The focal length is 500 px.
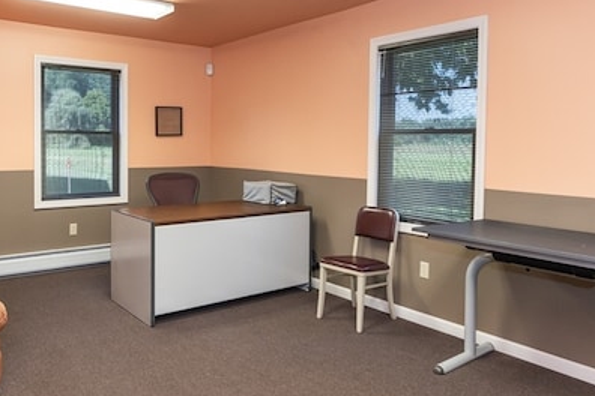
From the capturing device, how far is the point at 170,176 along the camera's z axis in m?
4.66

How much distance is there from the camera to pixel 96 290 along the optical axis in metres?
4.31

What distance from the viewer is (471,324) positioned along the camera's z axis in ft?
10.9

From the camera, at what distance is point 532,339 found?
3395 millimetres

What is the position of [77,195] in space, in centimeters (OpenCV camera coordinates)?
(-234, -2, 508)

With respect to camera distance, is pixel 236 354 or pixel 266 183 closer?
pixel 236 354

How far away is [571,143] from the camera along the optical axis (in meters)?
3.16

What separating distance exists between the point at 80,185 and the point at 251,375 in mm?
3181

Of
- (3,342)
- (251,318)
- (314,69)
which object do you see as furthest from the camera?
(314,69)

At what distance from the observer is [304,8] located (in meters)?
4.17

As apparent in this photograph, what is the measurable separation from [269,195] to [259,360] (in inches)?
68.5

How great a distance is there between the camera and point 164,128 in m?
5.55

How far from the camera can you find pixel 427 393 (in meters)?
2.92

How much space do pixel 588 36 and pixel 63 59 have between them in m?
4.36

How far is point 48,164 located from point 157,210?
1.68m

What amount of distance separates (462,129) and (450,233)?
105cm

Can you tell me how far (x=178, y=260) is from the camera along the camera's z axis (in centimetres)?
367

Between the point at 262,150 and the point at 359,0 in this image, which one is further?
the point at 262,150

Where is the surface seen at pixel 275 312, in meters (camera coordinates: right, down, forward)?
(-0.19, 0.89, 4.03)

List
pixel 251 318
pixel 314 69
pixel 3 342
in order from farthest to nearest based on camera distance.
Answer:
pixel 314 69 > pixel 251 318 > pixel 3 342

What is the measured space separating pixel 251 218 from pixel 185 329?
40.0 inches

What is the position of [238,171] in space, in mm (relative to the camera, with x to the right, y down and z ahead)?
(-683, -302, 5605)

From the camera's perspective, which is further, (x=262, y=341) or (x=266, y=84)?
(x=266, y=84)
